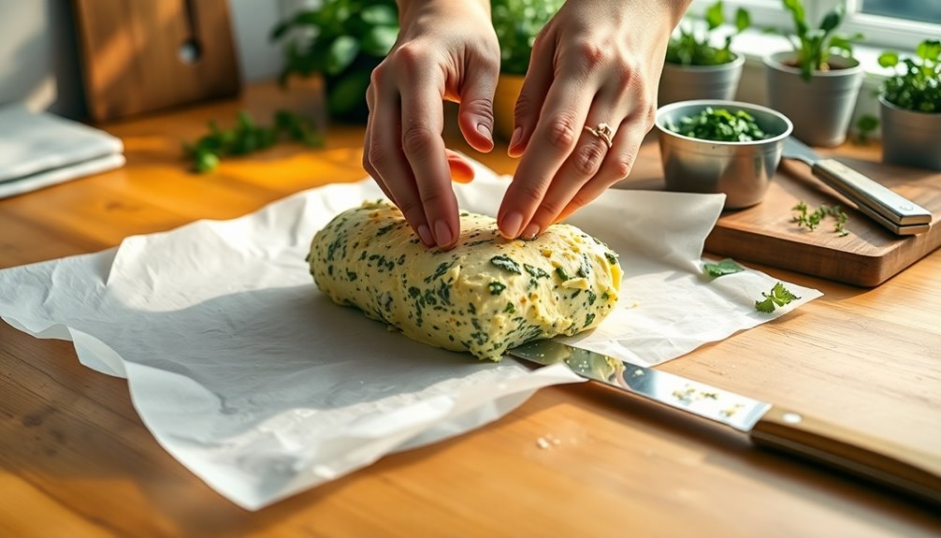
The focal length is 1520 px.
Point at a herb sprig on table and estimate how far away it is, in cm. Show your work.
Position in the image: (249, 138)
Edges: (184, 152), (312, 125)
Size in pixels = √((312 - 184)² + (152 - 125)²) = 131 px
True size ≈ 10.4 cm
Distance from the camera = focal length × true size / size in pixels = 1520 × 10.4 / 131 = 120.7 cm
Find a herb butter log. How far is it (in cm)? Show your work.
Position in the image: (466, 281)
Edges: (308, 257), (615, 298)
Size in pixels = √((615 - 308)² + (298 - 257)²) = 310 px
True size ≈ 17.8 cm
Distance from the camera = focal length × true size / size in pixels = 1520 × 17.8 / 310 = 87.3 cm
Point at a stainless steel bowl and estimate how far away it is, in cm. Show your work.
Position in the image: (722, 156)
Edges: (659, 149), (780, 159)
Size in pixels = √((780 - 659)² + (159 - 149)²) = 121 px
True size ≈ 7.9 cm
Distance from the camera = focal length × true size / size in pixels = 1520 × 7.9 / 121 = 99.2 cm
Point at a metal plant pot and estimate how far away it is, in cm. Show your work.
Position in the image: (815, 97)
Edges: (766, 68), (850, 118)
Size in pixels = √((850 - 766)² + (118 - 68)²) = 98 px
True size ≈ 7.2 cm
Distance from the camera = focal length × true size / size in pixels = 1520 × 7.2 / 98 = 111.7 cm
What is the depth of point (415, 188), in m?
0.881
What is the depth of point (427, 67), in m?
0.875
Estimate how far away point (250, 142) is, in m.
1.195
